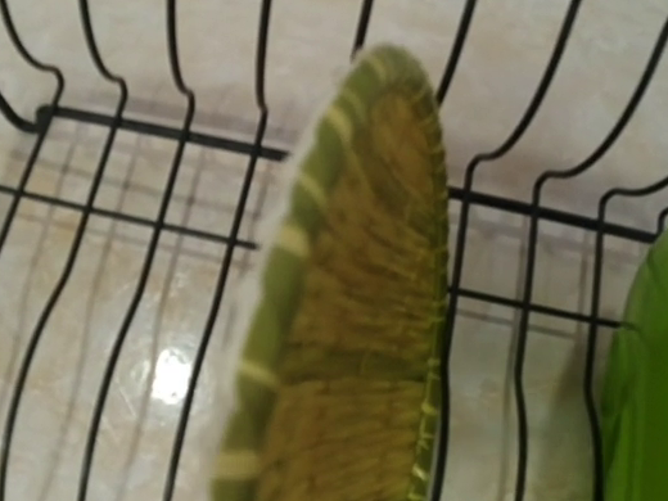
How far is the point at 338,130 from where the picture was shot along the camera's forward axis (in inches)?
3.30

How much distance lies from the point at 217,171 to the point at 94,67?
0.073 m

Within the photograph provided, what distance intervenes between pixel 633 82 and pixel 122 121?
9.06 inches

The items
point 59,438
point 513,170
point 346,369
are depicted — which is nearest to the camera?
point 346,369

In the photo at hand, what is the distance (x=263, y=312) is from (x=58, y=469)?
18.4 centimetres

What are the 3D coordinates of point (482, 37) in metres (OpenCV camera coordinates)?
(0.068, -0.096, 0.287)

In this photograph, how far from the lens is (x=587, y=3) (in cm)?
30.2

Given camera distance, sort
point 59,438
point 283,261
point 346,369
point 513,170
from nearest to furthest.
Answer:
1. point 283,261
2. point 346,369
3. point 59,438
4. point 513,170

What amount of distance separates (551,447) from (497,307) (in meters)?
0.057

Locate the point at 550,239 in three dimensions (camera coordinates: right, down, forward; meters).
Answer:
(0.088, -0.004, 0.259)

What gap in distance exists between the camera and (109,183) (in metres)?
0.246

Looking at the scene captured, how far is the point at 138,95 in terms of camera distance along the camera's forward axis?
25.8cm

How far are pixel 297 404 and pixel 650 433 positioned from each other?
7.4 cm

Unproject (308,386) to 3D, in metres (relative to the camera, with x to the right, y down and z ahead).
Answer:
(-0.005, 0.028, 0.133)

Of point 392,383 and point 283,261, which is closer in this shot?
point 283,261

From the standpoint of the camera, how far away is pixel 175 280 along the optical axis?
237 millimetres

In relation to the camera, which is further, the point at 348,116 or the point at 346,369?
the point at 346,369

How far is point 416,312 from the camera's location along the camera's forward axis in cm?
19.7

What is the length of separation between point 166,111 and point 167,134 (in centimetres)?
1.8

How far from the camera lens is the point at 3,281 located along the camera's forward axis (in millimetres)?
229

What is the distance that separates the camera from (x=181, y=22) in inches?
10.72

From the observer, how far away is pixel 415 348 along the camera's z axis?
7.94 inches

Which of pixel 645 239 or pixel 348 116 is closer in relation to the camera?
pixel 348 116
